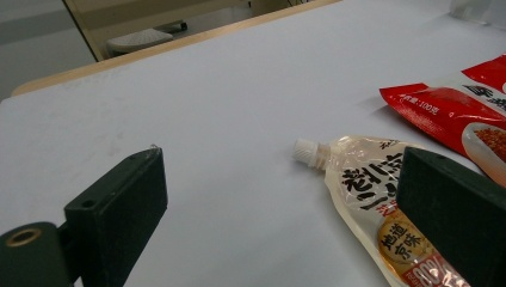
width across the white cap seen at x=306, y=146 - 1.8 cm
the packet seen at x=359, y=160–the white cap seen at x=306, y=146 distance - 4.5 cm
